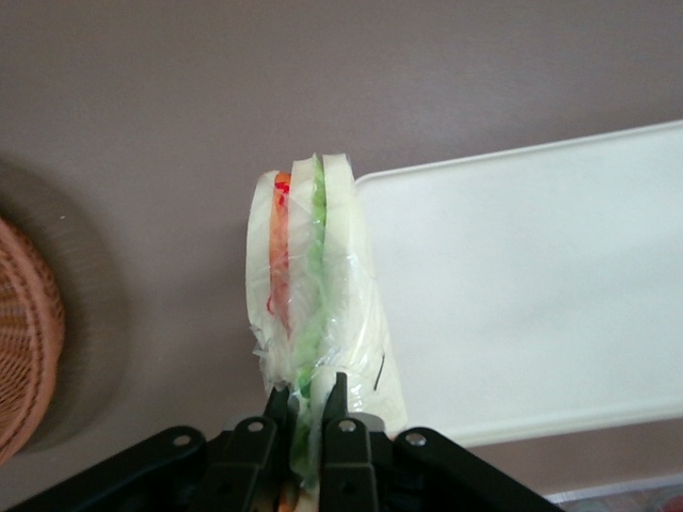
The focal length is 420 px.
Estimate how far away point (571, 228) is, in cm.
36.3
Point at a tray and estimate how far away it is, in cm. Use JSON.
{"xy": [534, 289], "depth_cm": 37.2}
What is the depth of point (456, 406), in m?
0.39
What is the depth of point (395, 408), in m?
0.15
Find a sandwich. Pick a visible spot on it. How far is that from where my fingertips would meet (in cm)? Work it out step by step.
Where the fingertips would meet: at (313, 394), depth ≈ 16.3 cm
Sandwich: at (307, 300), depth ≈ 15.0 cm
Forward = object depth - fingertip depth = 15.0 - 16.3 = -1.3 cm
Right of the fingertips ≈ -0.1 cm
Down from the fingertips ≈ -3.8 cm
Distance = √(forward² + right² + down²) = √((-1.3)² + (-0.1)² + (-3.8)²) = 4.0 cm
